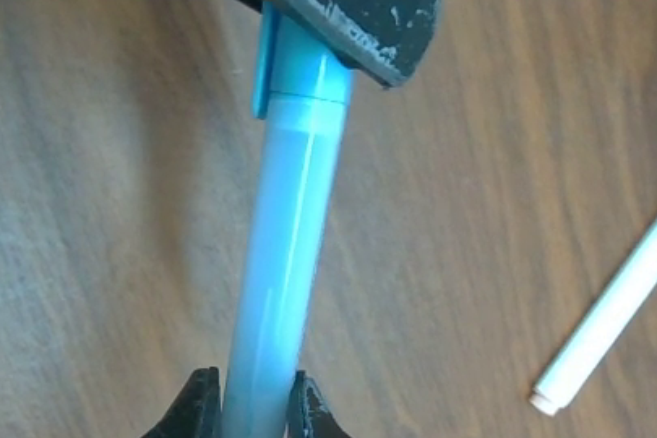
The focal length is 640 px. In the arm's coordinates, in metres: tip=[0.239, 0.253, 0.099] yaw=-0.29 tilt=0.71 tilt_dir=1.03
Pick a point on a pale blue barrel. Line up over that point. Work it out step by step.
Pale blue barrel: at (279, 252)
Going straight down, the gripper lands at: (253, 386)
Error right in the image ≈ 0.002 m
Error up in the image ≈ 0.033 m
Image right, in the arm's axes = (cos(yaw), sin(yaw)) = (cos(-0.29), sin(-0.29)) = (0.958, -0.286)
Image up, in the arm's axes = (-sin(yaw), cos(yaw)) = (0.286, 0.958)
Move = error right * image right + error up * image up = 0.002 * (0.958, -0.286) + 0.033 * (0.286, 0.958) = (0.011, 0.031) m
New position = tip + move = (0.239, 0.253) + (0.011, 0.031) = (0.250, 0.284) m
Length of the move = sqrt(0.011^2 + 0.031^2) = 0.033 m
Lined up before moving (within 0.02 m)? 0.033 >= 0.02, so no
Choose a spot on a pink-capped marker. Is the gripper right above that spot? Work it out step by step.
Pink-capped marker: at (635, 284)
Going straight down, the gripper lands at: (253, 386)
Error right in the image ≈ 0.174 m
Error up in the image ≈ 0.007 m
Image right, in the arm's axes = (cos(yaw), sin(yaw)) = (cos(-0.29), sin(-0.29)) = (0.958, -0.286)
Image up, in the arm's axes = (-sin(yaw), cos(yaw)) = (0.286, 0.958)
Move = error right * image right + error up * image up = 0.174 * (0.958, -0.286) + 0.007 * (0.286, 0.958) = (0.169, -0.043) m
New position = tip + move = (0.239, 0.253) + (0.169, -0.043) = (0.408, 0.210) m
Length of the move = sqrt(0.169^2 + (-0.043)^2) = 0.174 m
Lined up (within 0.02 m)? 0.174 >= 0.02, so no
